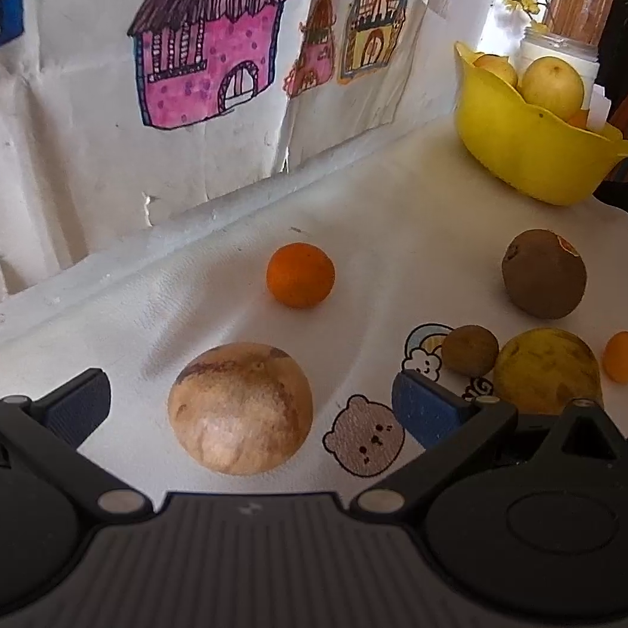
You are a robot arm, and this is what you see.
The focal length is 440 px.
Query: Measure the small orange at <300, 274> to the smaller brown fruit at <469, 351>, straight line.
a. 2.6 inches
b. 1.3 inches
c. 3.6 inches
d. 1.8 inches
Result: c
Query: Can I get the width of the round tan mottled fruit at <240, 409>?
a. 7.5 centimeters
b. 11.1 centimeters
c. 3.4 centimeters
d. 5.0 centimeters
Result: d
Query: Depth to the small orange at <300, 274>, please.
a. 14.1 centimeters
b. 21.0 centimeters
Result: b
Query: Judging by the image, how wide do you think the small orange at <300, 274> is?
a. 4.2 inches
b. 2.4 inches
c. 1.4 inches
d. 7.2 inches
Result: c
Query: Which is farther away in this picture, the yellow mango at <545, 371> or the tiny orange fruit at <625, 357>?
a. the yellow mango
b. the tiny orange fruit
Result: b
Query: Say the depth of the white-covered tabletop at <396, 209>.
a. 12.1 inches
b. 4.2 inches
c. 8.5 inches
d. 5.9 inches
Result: a
